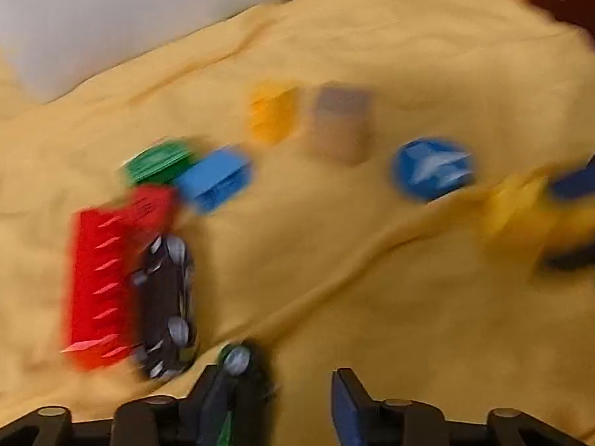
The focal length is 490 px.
The answer for where the dark toy car is vertically in the image relative to the wooden cube at (340,124) is down.
Horizontal move in the image needed to bring the long red brick at (99,282) to the blue plane disc: right.
The dark toy car, compared to the wooden cube at (340,124), appears on the left side in the image.
The blue plane disc is the target; the vertical direction the dark toy car needs to travel in the image is up.
The vertical direction in the picture that takes the long red brick at (99,282) to the blue plane disc is up.
